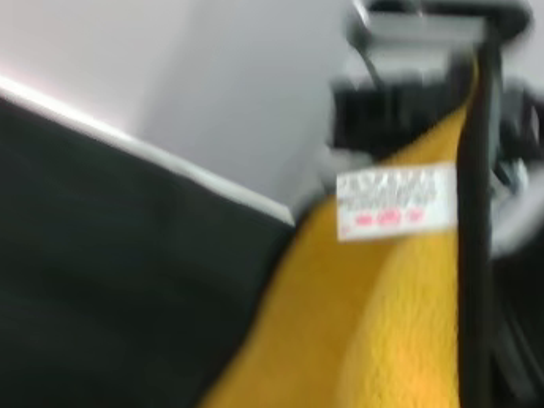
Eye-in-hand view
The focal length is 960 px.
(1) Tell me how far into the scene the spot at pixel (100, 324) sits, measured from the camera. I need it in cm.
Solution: 66.4 centimeters
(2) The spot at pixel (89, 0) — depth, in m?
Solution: 0.804 meters
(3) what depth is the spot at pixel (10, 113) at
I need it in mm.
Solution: 836 millimeters
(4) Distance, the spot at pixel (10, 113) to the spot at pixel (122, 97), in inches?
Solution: 3.7 inches
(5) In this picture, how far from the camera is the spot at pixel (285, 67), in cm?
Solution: 86.4 centimeters
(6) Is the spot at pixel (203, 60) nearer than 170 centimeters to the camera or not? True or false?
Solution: true
